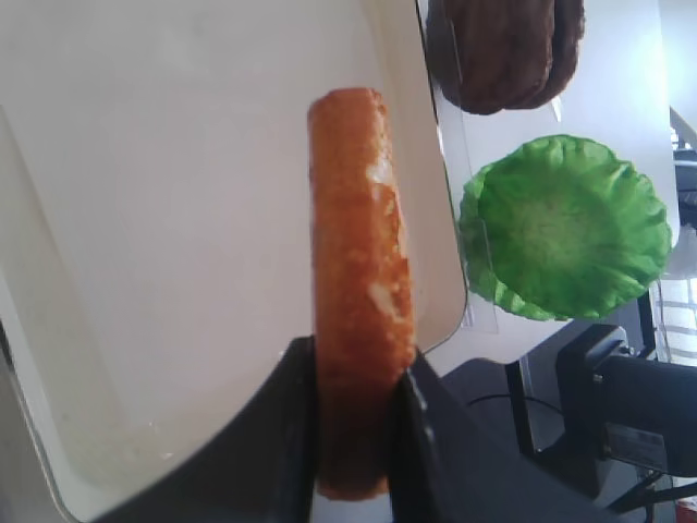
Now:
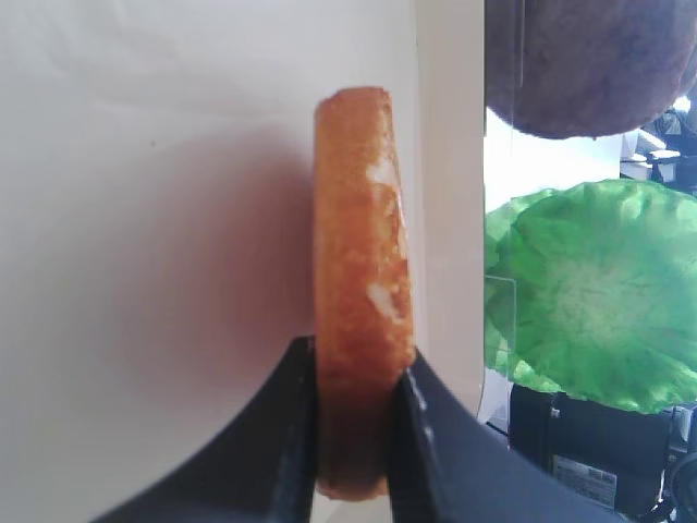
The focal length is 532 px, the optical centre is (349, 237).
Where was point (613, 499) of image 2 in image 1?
[665, 461]
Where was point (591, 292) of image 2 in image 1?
[546, 226]
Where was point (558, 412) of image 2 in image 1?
[600, 378]
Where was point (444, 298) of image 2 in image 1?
[427, 232]
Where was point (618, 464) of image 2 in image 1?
[661, 427]
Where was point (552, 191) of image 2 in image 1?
[508, 155]
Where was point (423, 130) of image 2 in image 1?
[394, 116]
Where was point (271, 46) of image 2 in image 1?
[275, 65]
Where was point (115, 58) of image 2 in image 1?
[195, 71]
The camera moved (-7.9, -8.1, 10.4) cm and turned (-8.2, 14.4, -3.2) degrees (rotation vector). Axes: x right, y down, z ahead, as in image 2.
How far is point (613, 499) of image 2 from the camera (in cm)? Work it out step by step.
Match in image 1: (665, 461)
Lens distortion: small
Corrected for the turn = (665, 461) rotated by (8.2, -14.4, 3.2) degrees = (486, 370)
Parallax in y = 370 - 499 = -129 px
Pixels from centre = 370 - 237 = 133 px
Depth = (focal length * move down - pixels from centre * move ahead) / parallax = (532 * (-8.1) - 133 * 10.4) / (-129) = (-4309.2 - 1383.2) / (-129) = -5692.4 / (-129) = 44.1 cm
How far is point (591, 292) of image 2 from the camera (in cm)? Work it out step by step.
Match in image 1: (546, 226)
Lens distortion: small
Corrected for the turn = (546, 226) rotated by (8.2, -14.4, 3.2) degrees = (408, 159)
Parallax in x = 408 - 591 = -183 px
Pixels from centre = 408 - 349 = 59 px
Depth = (focal length * move right - pixels from centre * move ahead) / parallax = (532 * (-7.9) - 59 * 10.4) / (-183) = (-4202.8 - 613.6) / (-183) = -4816.4 / (-183) = 26.3 cm
